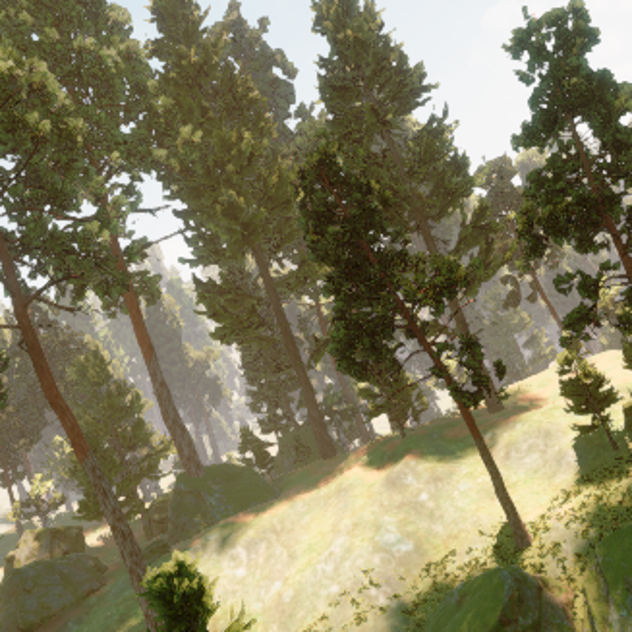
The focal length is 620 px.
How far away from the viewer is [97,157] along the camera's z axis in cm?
5355

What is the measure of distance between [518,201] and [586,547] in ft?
144

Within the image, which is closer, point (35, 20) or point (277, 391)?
point (35, 20)

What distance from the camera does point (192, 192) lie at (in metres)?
55.8

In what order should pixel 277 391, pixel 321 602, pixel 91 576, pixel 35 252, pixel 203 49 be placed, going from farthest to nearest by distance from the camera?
pixel 277 391, pixel 203 49, pixel 91 576, pixel 35 252, pixel 321 602

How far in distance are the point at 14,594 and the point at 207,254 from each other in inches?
1294

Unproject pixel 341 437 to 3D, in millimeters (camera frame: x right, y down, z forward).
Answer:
(2453, 12842, 66490)

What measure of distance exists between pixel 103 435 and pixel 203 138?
31.3 meters

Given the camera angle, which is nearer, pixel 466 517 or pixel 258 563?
pixel 466 517

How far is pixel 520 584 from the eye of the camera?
29041mm

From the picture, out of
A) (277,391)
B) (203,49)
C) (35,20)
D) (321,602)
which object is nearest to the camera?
(321,602)

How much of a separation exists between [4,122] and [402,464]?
34325 millimetres

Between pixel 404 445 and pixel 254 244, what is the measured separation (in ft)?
76.3

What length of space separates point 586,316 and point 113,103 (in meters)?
43.7

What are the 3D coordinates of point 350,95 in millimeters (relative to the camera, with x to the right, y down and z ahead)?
(2954, -19815, 55239)

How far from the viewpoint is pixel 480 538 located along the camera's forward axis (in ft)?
120

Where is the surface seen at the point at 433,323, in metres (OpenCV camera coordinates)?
(10.39, 0.59, 56.46)

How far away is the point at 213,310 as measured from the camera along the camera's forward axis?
175 feet

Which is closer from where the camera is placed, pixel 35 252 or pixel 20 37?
pixel 35 252

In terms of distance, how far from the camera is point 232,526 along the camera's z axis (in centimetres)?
4636

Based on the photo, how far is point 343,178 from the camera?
32626mm

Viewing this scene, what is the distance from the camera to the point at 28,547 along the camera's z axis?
178ft

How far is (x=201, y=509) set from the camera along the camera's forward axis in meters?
51.9
